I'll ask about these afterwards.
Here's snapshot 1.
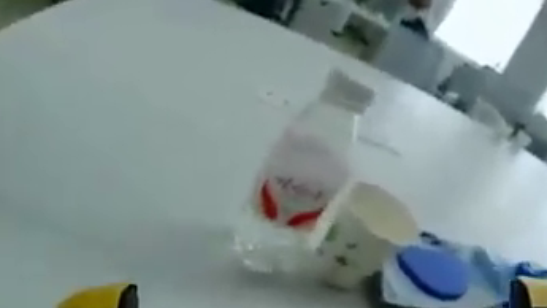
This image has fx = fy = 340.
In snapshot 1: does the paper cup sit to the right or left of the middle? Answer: right
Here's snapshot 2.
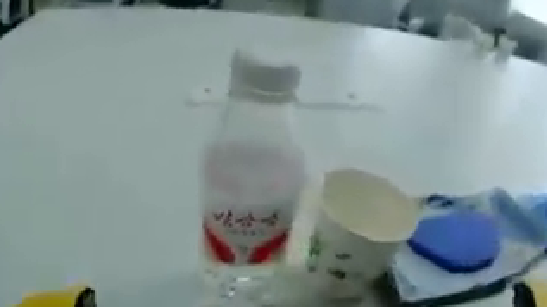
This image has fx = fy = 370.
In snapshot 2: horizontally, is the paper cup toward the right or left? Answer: right
